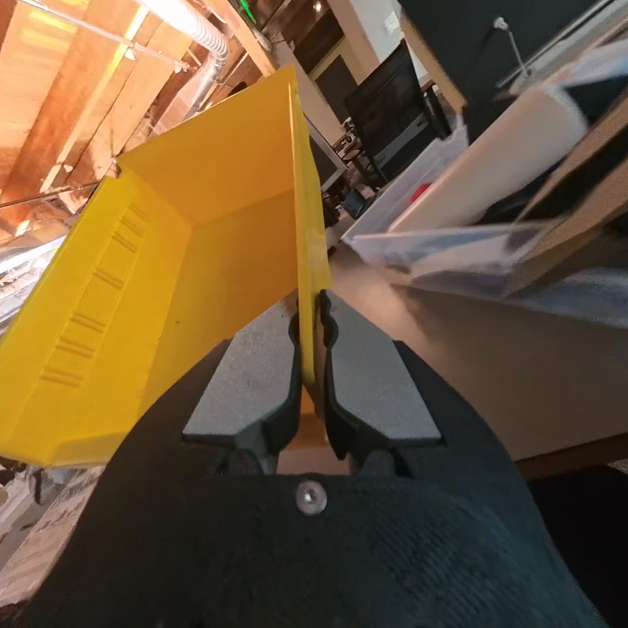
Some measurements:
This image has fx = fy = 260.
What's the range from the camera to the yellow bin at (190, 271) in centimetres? 30.1 cm
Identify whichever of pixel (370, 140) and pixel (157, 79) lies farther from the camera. pixel (157, 79)
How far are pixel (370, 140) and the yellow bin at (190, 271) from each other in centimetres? 182.2 cm
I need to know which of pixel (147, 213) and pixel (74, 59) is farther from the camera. pixel (74, 59)
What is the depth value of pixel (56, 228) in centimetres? 458.9 cm
